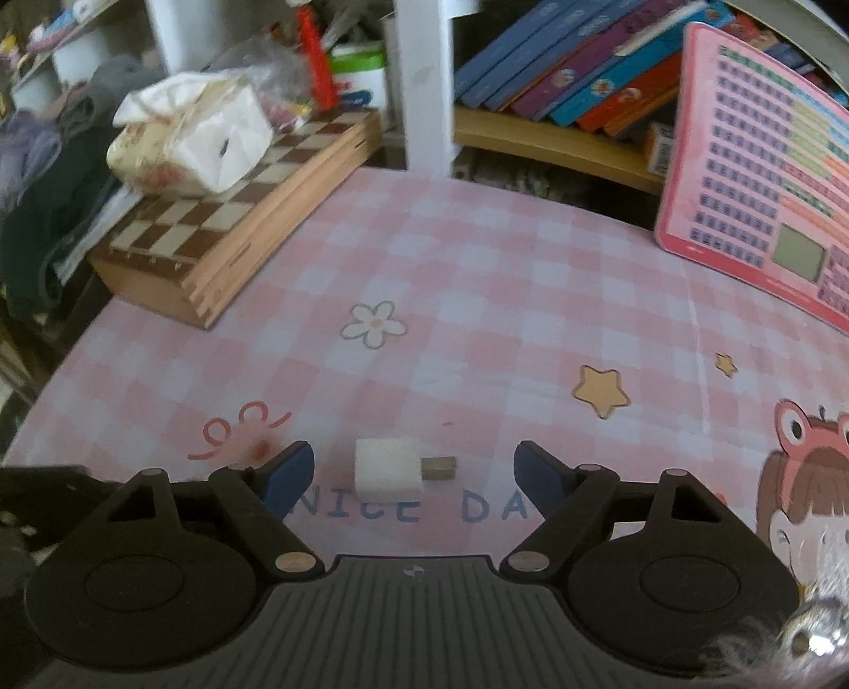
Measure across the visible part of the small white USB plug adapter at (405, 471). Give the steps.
Real span ≈ 2.8 cm
Opposite edges: (405, 438), (405, 501)
Apparent span = 501 - 438 = 63 px
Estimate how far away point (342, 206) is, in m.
0.33
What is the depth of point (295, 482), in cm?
12.1
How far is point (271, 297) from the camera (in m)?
0.26
